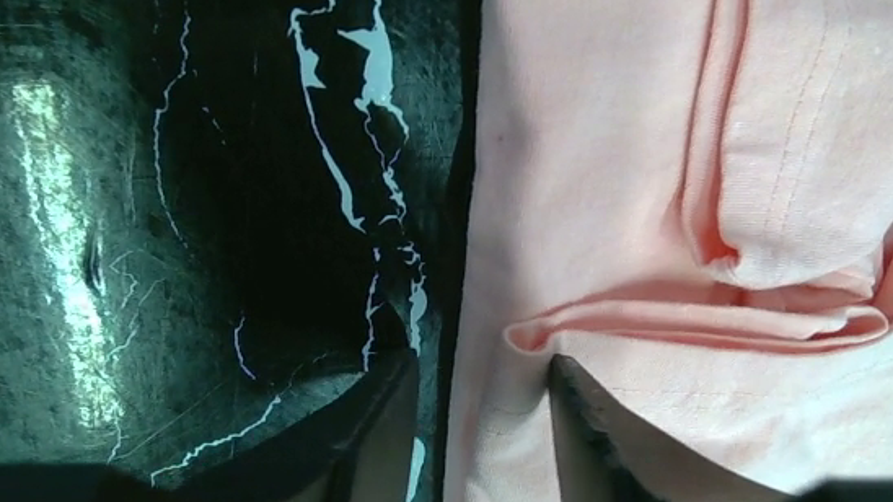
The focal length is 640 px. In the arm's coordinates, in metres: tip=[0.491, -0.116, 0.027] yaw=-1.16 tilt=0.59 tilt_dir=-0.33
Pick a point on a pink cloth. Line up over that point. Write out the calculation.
Pink cloth: at (740, 206)
Where the gripper would land: (483, 368)
Gap right in the picture ≈ 0.059 m
Gap up in the picture ≈ 0.037 m
Picture right, in the arm's axes = (cos(yaw), sin(yaw)) = (cos(-1.16), sin(-1.16)) = (0.399, -0.917)
Picture up, in the arm's axes = (-sin(yaw), cos(yaw)) = (0.917, 0.399)
Move = gap right × picture right + gap up × picture up = 0.059 × (0.399, -0.917) + 0.037 × (0.917, 0.399) = (0.057, -0.039) m
Target = tip + move = (0.491, -0.116) + (0.057, -0.039) = (0.548, -0.155) m
Distance to move = √(0.057² + (-0.039)²) = 0.069 m
Lined up already (within 0.02 m)? 0.069 ≥ 0.02, so no
